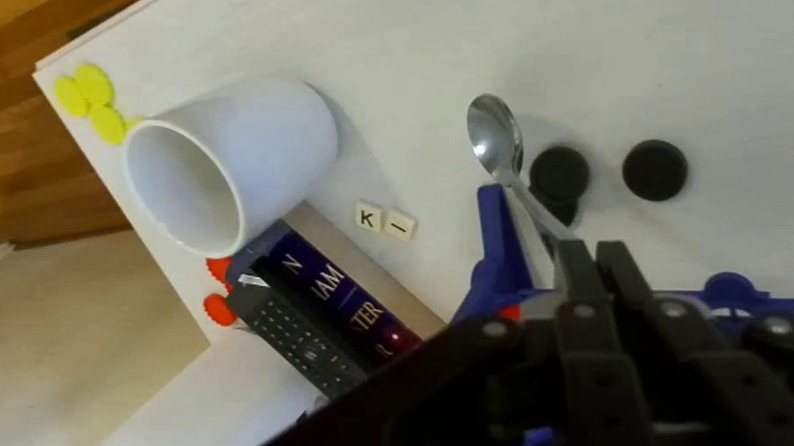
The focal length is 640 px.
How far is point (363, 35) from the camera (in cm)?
36.0
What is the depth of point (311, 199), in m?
0.446
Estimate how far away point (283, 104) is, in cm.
35.8
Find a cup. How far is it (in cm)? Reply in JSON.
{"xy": [230, 158], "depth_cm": 31.1}
